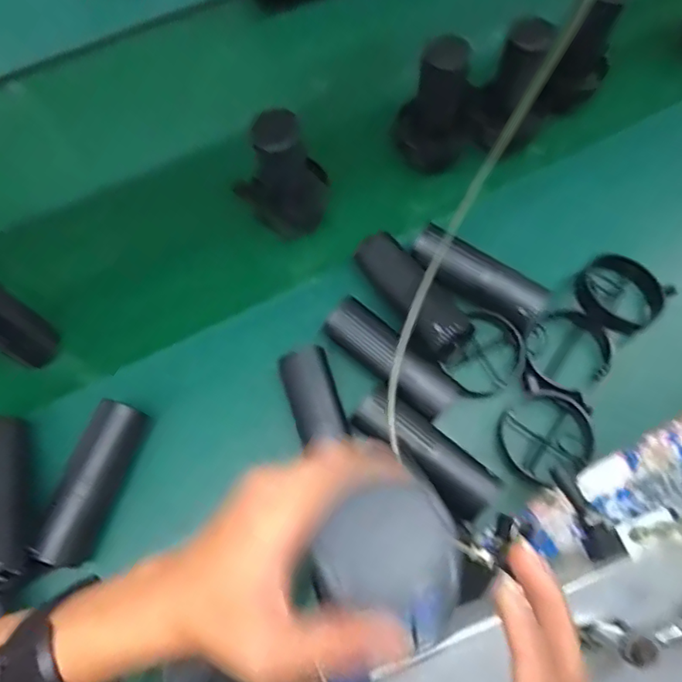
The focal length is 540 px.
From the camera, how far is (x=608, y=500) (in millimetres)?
592

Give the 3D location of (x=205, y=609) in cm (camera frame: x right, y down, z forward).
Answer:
(-6.1, 12.1, 24.1)

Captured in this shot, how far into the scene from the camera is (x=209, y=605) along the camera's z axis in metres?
0.240

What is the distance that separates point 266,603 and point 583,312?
542 millimetres

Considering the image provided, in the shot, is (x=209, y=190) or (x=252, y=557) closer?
(x=252, y=557)

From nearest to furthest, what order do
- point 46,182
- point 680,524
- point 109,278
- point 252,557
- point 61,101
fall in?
point 252,557 → point 680,524 → point 109,278 → point 61,101 → point 46,182

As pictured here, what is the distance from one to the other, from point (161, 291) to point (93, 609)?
433mm

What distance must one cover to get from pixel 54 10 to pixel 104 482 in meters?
1.304

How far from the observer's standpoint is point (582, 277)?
65.9 cm

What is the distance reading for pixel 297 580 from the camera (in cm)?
22.2

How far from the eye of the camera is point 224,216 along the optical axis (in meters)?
0.679

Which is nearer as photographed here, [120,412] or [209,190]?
[120,412]

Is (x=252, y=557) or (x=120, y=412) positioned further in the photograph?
(x=120, y=412)

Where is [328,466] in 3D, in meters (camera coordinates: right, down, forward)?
(-0.006, 0.055, 0.233)

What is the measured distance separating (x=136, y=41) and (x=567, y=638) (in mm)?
950

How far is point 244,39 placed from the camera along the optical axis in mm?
885

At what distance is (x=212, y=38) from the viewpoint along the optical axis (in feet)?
2.860

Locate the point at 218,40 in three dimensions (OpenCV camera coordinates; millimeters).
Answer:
(-200, -491, 875)

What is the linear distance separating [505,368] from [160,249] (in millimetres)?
430

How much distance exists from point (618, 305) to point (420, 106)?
13.26 inches

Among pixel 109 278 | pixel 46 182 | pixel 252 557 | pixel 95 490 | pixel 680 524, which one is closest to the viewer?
pixel 252 557

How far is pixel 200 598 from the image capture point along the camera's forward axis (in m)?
0.243

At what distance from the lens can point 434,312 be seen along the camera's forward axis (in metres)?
0.596
